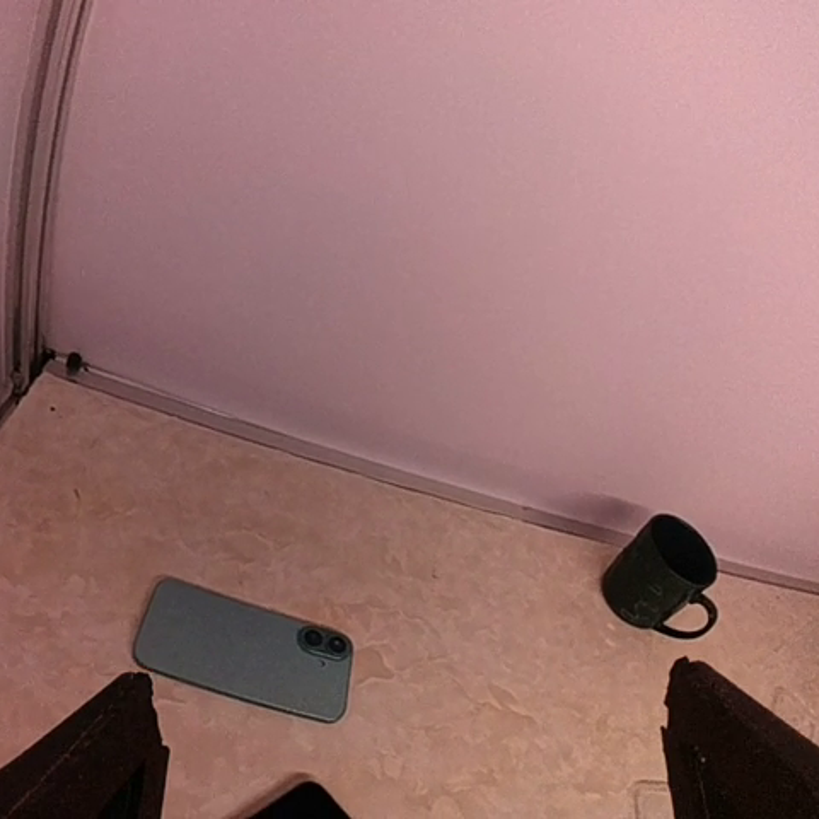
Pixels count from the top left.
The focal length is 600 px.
Query: Should you shift left or right to be lined up with the phone seen at <203, 638>?
A. right
B. left
Result: B.
Query: Along the approach direction, how far must the gripper still advance to reach the phone seen at <203, 638>?
A. 0.202m
B. 0.102m
Result: A.
